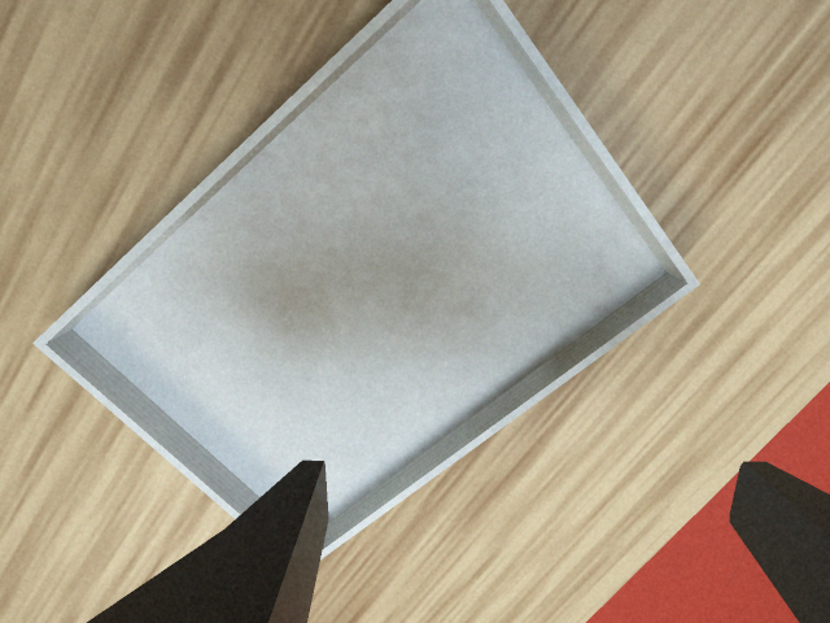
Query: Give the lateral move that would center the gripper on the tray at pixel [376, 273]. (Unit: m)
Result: left: 0.041
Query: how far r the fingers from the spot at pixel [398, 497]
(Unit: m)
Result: 0.089
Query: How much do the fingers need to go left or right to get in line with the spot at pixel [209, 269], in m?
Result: left: 0.101
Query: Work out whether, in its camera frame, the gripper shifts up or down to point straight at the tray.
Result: up
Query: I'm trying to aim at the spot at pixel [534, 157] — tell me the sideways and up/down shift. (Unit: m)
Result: right: 0.013 and up: 0.071
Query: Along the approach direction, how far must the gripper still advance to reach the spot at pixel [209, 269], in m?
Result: 0.078
